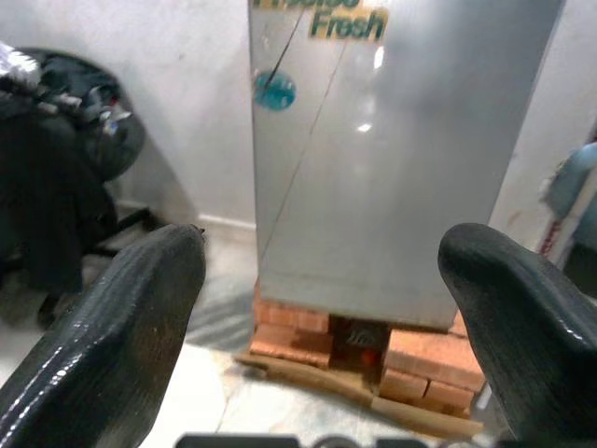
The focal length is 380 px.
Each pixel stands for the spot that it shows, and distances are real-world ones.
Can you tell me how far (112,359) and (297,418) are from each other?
0.969m

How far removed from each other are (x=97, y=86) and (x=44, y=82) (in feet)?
0.539

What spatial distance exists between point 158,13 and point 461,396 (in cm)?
130.3

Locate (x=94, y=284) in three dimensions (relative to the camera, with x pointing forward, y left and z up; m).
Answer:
(0.068, 0.037, -0.011)

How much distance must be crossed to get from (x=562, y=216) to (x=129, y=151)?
3.553 ft

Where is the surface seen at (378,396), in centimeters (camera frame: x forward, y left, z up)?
(92.3, -18.7, -41.6)

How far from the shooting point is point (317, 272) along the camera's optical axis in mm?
880

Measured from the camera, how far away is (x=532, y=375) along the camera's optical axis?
0.068m

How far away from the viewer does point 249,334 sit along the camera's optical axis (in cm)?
112.1

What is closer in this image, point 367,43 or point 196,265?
point 196,265

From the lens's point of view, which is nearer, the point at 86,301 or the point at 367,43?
the point at 86,301

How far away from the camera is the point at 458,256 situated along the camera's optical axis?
0.091 meters

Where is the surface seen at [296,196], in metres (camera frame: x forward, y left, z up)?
(0.786, 0.010, 0.059)

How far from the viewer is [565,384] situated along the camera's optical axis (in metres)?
0.061

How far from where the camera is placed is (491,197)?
69.3cm

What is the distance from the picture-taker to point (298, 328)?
1050 mm

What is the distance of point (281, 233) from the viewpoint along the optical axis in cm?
85.6

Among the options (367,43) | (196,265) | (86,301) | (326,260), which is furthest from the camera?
(326,260)

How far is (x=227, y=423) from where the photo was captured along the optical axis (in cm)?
90.7

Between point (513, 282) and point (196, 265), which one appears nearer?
point (513, 282)

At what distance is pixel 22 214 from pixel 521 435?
3.536 ft

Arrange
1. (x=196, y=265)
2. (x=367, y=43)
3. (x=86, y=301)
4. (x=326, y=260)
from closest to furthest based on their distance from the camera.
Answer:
(x=86, y=301)
(x=196, y=265)
(x=367, y=43)
(x=326, y=260)
